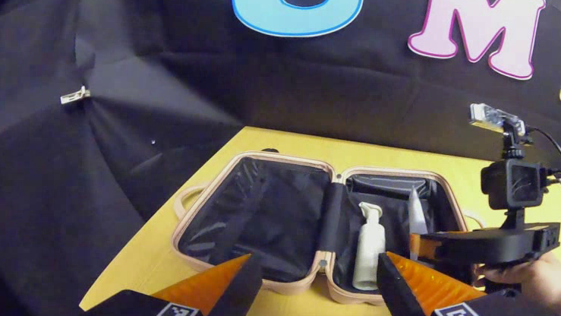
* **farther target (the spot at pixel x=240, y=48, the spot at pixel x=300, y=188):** the spot at pixel x=240, y=48
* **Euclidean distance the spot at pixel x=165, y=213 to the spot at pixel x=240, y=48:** 18 inches
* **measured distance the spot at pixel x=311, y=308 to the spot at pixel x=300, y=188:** 10 inches
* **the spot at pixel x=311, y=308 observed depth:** 12 inches
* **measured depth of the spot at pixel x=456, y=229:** 13 inches
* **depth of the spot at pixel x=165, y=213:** 18 inches
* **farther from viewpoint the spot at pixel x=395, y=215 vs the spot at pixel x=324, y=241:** the spot at pixel x=395, y=215
